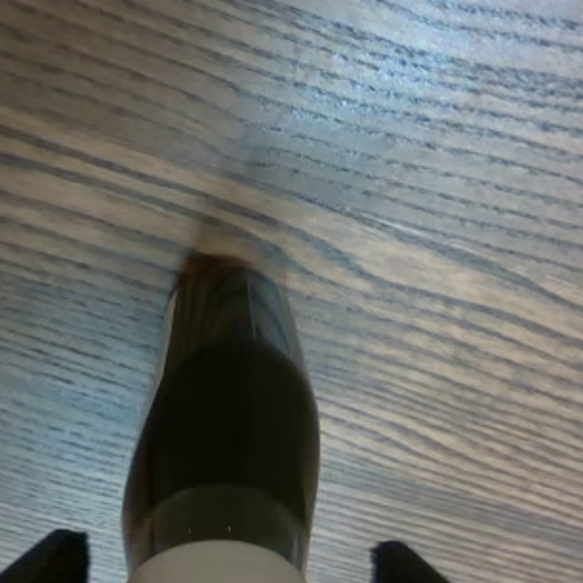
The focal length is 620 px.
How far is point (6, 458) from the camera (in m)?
0.187
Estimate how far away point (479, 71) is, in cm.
14.1
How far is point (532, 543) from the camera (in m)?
0.203
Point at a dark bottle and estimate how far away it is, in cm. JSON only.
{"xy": [221, 482], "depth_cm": 9.1}
